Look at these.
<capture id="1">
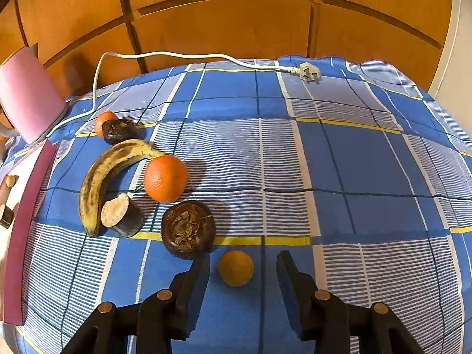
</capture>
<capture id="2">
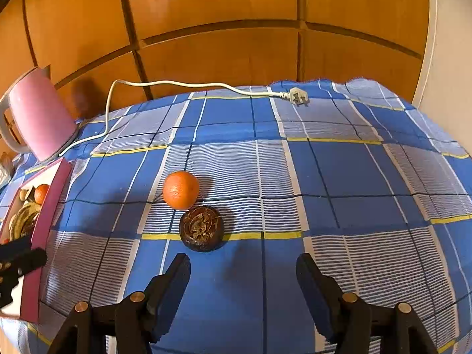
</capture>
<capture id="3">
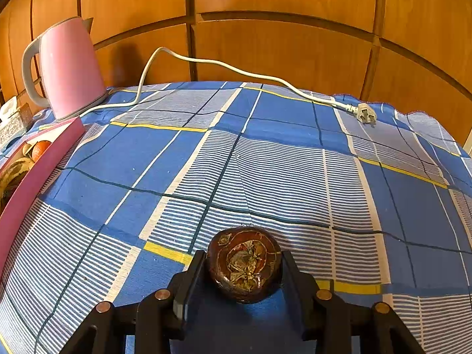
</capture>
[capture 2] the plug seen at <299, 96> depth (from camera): 34.1 centimetres.
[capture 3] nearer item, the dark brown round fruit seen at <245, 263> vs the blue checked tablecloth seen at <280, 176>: The dark brown round fruit.
